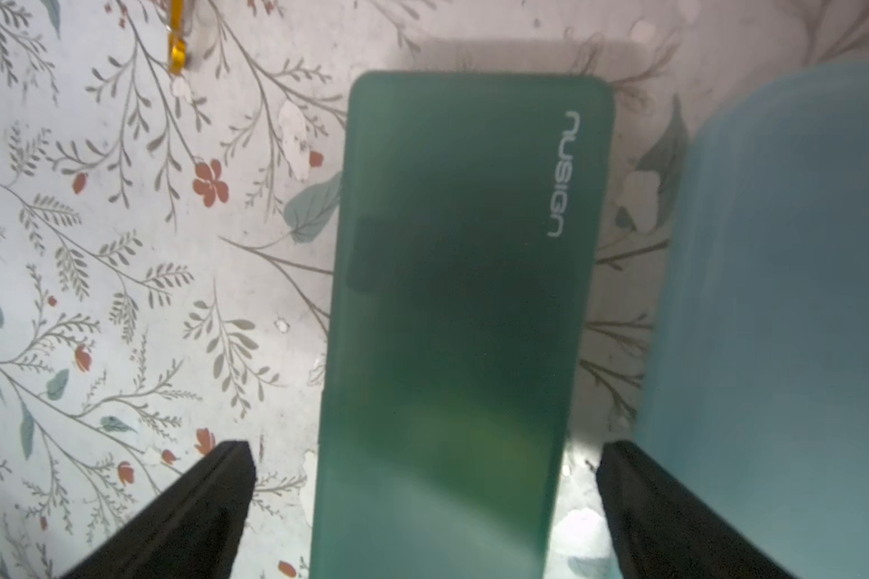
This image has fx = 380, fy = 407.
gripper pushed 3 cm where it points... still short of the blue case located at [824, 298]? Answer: No
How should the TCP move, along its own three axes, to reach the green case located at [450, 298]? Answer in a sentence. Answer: Measured from the fingertips in the end effector's frame, the green case located at [450, 298] lies 0.006 m right, 0.029 m up and 0.026 m forward.
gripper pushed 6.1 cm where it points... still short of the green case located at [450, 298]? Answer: No
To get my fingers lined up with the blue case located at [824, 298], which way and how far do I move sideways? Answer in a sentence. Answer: Compared with the fingertips, the blue case located at [824, 298] sits off to the side by 0.100 m right.
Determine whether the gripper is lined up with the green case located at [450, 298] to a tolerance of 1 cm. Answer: No
